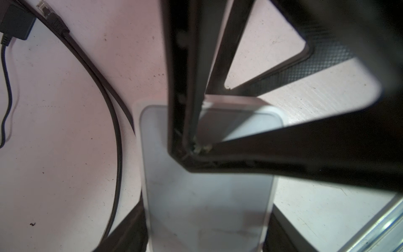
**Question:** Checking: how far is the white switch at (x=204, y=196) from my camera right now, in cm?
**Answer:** 7.4 centimeters

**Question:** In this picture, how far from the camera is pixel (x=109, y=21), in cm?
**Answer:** 17.9 centimeters

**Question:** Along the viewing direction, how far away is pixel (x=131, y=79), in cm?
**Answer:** 18.5 centimeters

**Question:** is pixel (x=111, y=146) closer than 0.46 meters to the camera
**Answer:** yes

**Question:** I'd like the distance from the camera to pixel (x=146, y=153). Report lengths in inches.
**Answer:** 2.8 inches

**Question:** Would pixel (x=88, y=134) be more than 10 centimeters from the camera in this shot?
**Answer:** yes

